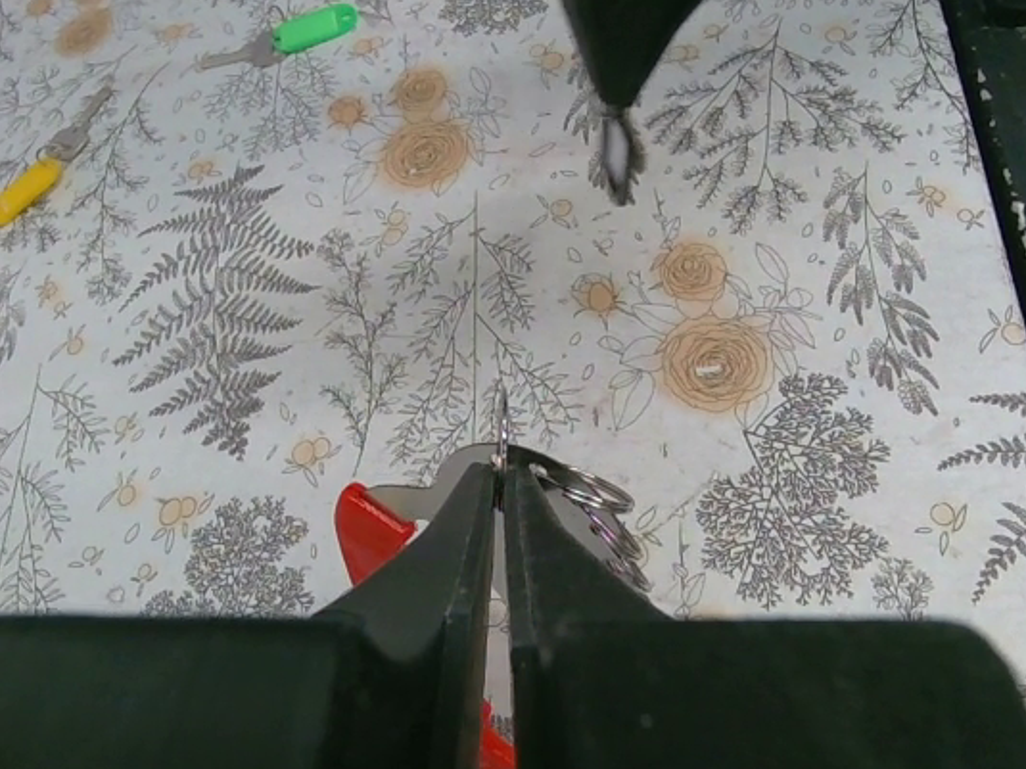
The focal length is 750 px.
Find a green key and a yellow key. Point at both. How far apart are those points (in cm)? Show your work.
Green key: at (311, 29), depth ≈ 40.1 cm
Yellow key: at (43, 175), depth ≈ 39.5 cm
Gap across the image ≈ 16.4 cm
Depth gap = 40.1 - 39.5 = 0.6 cm
Total distance = √(gap across the image² + depth gap²) = √(16.4² + 0.6²) = 16.4 cm
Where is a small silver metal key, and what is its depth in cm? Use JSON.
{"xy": [261, 50], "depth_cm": 40.8}
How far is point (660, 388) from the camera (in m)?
0.278
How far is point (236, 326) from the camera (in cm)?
33.1
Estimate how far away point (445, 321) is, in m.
0.310
